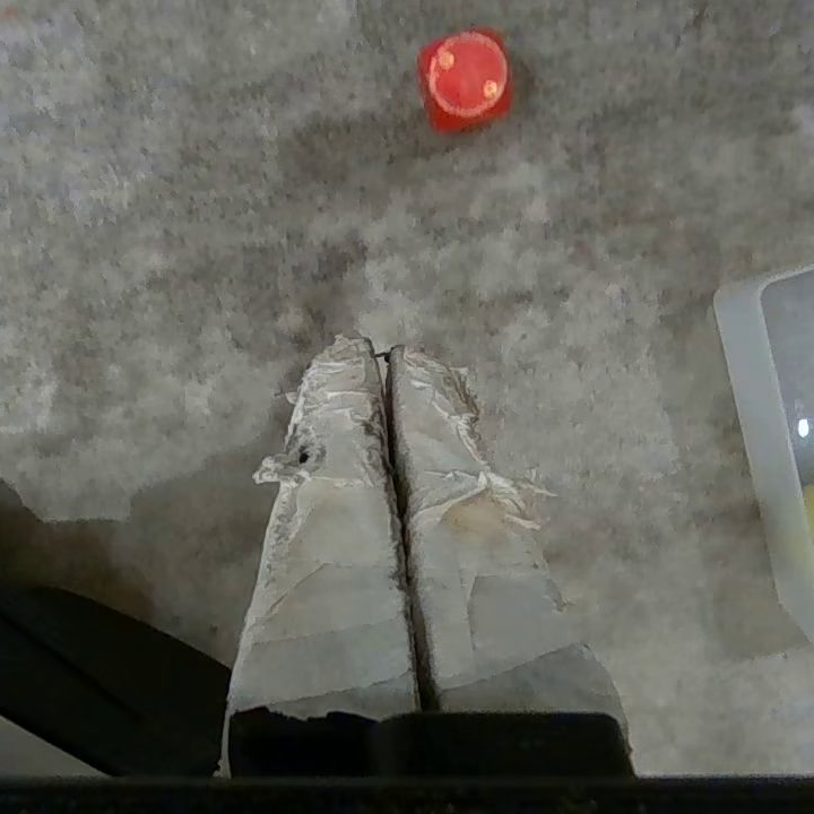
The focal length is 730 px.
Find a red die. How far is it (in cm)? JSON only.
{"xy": [464, 71], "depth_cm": 42.3}
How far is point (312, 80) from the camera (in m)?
0.478
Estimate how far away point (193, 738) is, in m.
0.379
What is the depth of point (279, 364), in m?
0.516
